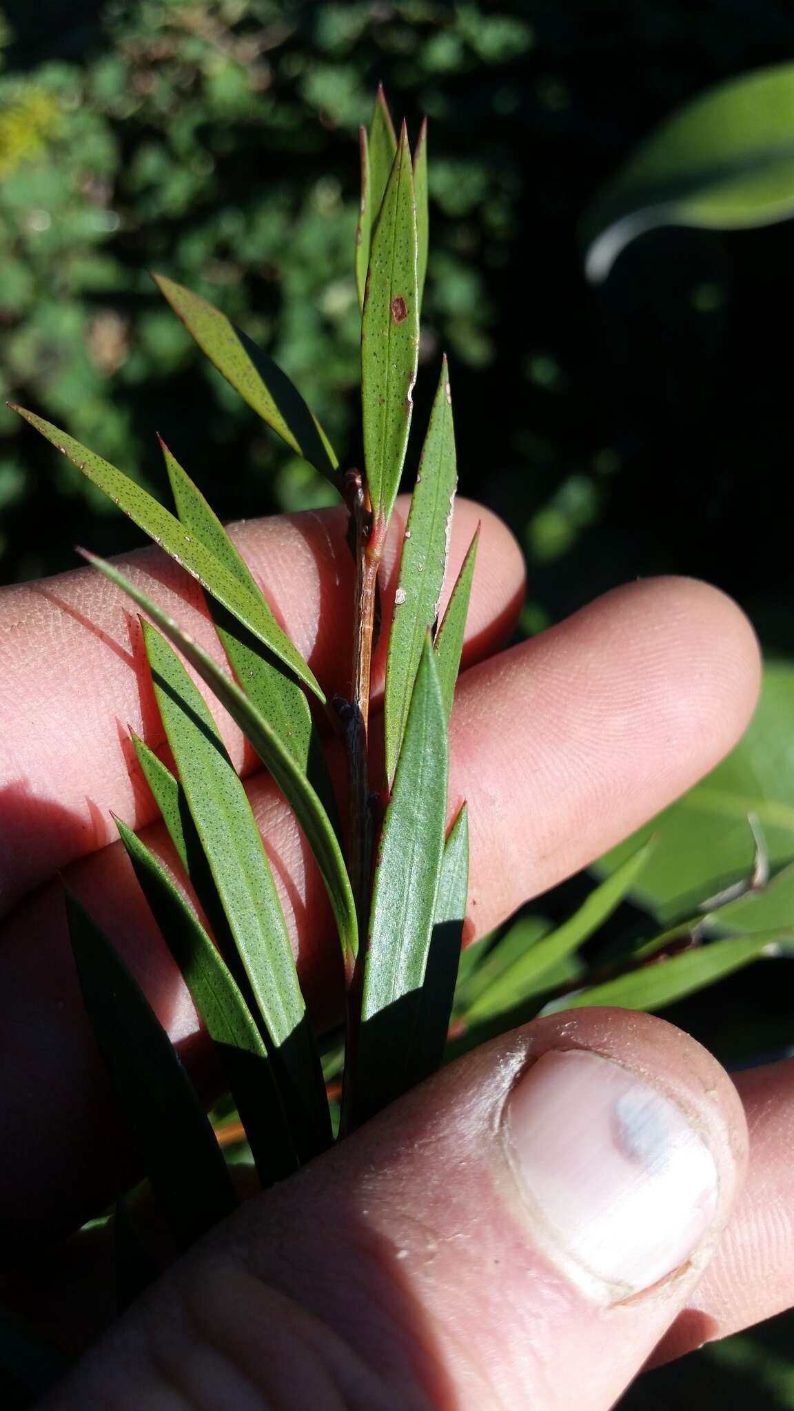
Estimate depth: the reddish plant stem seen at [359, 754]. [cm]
10.4cm

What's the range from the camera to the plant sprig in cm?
10.5cm

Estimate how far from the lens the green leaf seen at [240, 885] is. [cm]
9.9cm

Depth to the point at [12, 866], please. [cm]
12.2cm

